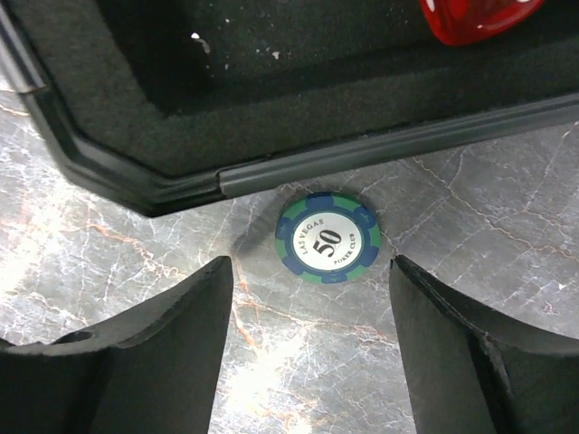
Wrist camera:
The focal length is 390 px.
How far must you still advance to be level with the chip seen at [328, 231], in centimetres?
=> 0.7
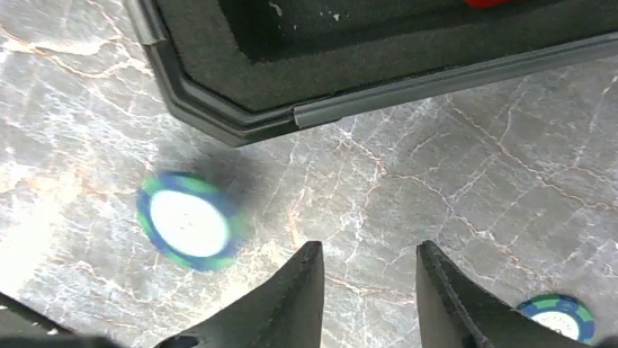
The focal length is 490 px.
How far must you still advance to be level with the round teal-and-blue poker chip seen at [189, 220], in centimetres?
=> 3.4
